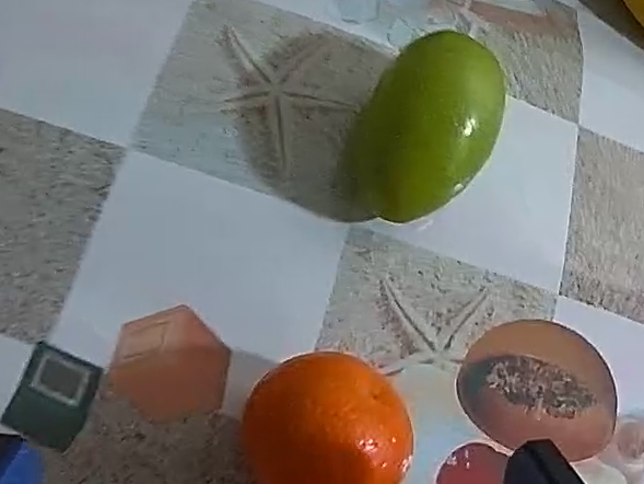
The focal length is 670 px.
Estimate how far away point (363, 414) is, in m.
0.139
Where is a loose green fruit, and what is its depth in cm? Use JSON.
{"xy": [426, 127], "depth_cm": 16.6}
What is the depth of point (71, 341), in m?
0.170
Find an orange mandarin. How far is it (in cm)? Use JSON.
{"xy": [328, 436], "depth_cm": 13.6}
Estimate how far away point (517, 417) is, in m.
0.176
